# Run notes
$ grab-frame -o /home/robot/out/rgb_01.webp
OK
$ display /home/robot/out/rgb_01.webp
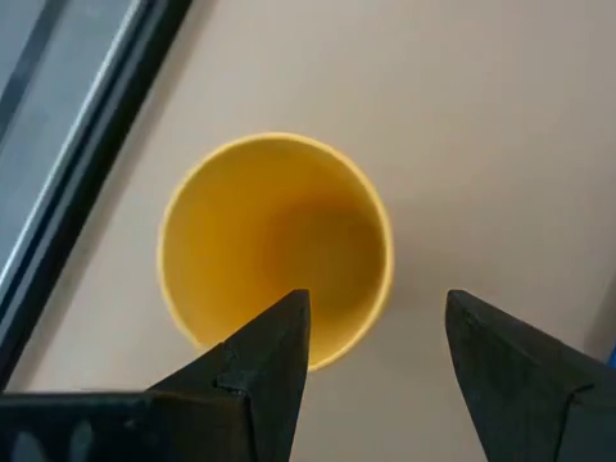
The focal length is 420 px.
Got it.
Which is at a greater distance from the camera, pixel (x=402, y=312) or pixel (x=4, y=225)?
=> Pixel (x=4, y=225)
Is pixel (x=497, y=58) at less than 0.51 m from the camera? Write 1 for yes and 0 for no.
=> 1
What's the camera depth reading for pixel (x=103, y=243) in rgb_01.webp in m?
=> Approx. 0.276 m
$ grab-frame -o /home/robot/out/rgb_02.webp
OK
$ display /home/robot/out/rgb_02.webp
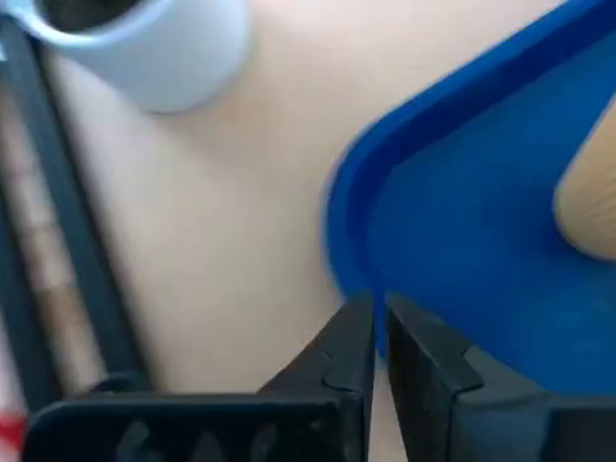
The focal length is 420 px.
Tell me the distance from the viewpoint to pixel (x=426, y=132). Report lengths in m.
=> Approx. 0.248 m
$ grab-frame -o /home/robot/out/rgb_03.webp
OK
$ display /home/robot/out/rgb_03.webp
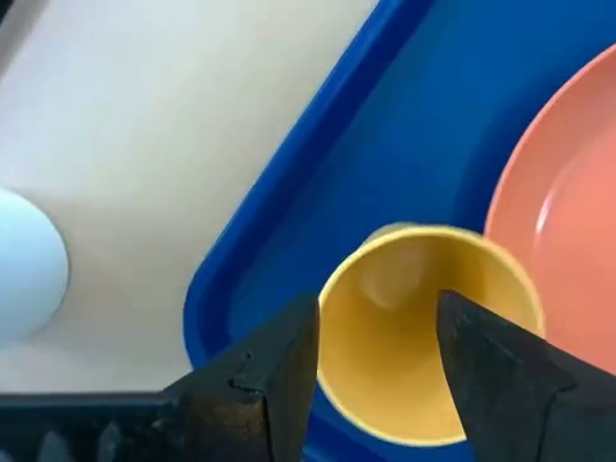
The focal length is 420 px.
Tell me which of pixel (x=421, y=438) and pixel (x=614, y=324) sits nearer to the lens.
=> Pixel (x=421, y=438)
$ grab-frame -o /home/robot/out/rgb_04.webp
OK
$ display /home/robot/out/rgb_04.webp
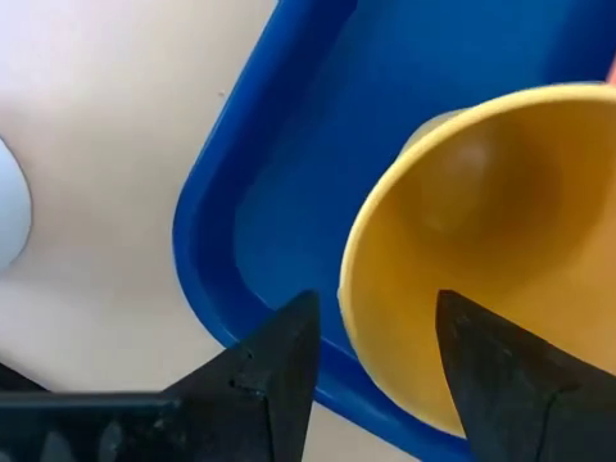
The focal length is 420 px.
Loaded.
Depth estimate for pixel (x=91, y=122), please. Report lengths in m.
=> Approx. 0.214 m
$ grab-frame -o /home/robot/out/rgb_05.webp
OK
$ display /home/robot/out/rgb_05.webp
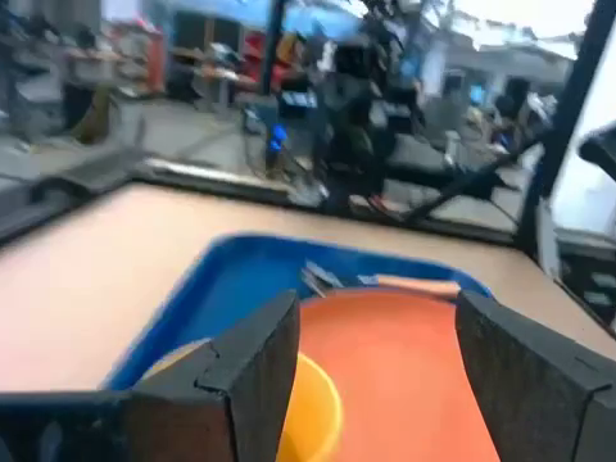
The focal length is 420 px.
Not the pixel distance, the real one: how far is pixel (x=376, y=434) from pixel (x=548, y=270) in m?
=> Approx. 0.536 m
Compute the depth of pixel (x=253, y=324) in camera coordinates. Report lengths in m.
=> Approx. 0.086 m
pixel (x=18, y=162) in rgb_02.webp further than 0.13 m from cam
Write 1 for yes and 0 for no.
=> 1
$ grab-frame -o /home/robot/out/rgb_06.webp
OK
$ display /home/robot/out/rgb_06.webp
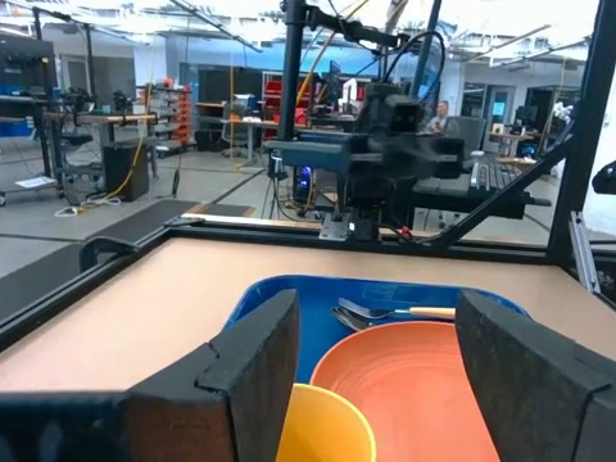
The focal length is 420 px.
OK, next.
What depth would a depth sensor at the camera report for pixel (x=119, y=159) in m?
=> Approx. 4.916 m
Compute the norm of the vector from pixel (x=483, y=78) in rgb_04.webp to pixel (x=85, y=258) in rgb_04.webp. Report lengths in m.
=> Approx. 0.224 m
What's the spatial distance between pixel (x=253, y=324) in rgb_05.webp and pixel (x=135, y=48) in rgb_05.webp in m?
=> Approx. 5.921 m
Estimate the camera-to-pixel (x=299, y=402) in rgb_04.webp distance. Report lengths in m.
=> Approx. 0.081 m
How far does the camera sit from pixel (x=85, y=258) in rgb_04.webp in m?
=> Approx. 0.238 m
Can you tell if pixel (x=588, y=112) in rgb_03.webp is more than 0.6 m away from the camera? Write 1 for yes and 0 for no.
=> 0
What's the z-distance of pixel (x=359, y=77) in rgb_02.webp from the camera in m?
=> Approx. 0.280 m
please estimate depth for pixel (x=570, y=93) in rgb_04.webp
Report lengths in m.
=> Approx. 0.080 m
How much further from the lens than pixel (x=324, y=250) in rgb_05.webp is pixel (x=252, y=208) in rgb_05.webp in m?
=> Approx. 0.186 m
